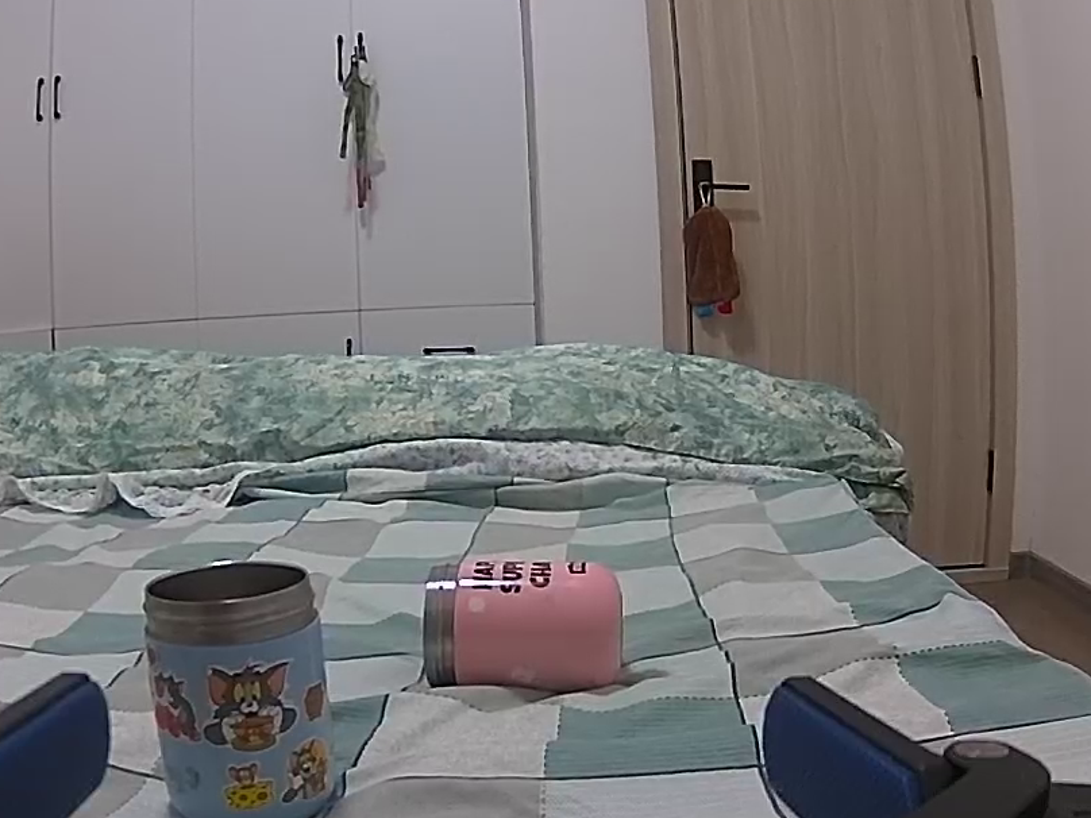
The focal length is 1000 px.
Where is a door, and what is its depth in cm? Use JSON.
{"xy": [822, 162], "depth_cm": 224.5}
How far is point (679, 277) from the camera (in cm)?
232.4
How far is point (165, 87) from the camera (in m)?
2.438
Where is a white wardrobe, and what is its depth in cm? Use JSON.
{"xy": [235, 14], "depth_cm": 239.3}
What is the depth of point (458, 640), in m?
0.568
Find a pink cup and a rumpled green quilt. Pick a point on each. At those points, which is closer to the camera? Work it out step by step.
Pink cup: at (528, 628), depth ≈ 56.2 cm
Rumpled green quilt: at (303, 412), depth ≈ 127.7 cm
Depths: 56.2 < 127.7
Closer to the camera: pink cup
